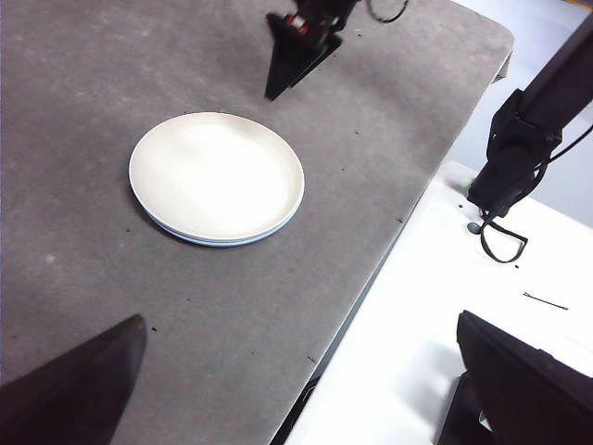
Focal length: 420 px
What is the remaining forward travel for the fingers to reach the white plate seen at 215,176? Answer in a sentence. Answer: Along the gripper's pointing direction, the white plate seen at 215,176 lies ahead of the fingertips by 41.0 centimetres.
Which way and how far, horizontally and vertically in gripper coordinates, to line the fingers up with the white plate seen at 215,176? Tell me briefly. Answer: You'd move 11.2 centimetres to the left and 5.9 centimetres down.
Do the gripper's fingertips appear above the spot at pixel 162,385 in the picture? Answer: Yes.
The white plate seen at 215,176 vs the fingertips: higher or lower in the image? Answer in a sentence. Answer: In the image, the white plate seen at 215,176 appears higher than the fingertips.
